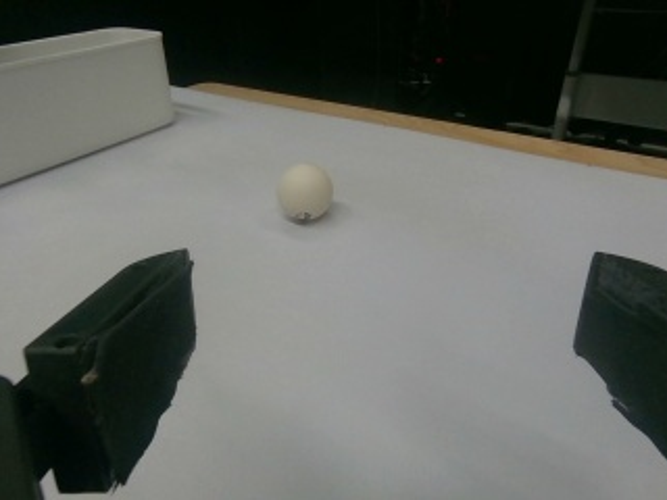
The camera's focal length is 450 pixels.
So is the point at (261, 386) further from the camera than 0.1 m, would you say? (Y/N)
Answer:
Y
Report the depth value at the point at (665, 88). Report lengths in m.
Answer:
1.369
In this picture, how far from the camera is the point at (61, 448)? Report lengths in m.
Answer:
0.063
Tell me the distance between the camera and the point at (476, 217). Report lengths in m.
Answer:
0.317
Which one is farther, camera-wise: the point at (432, 357) or the point at (530, 473)?
Answer:
point at (432, 357)
From where this photo was taken, how far away is the point at (520, 26)? Report lengths in m.
Answer:
1.485
Can you estimate how far the point at (261, 386) is from the point at (432, 357)? Report lengths in m.
Answer:
0.081
How far is it from the point at (476, 217) over to the point at (61, 448)? Report lengths in m.
Answer:
0.293
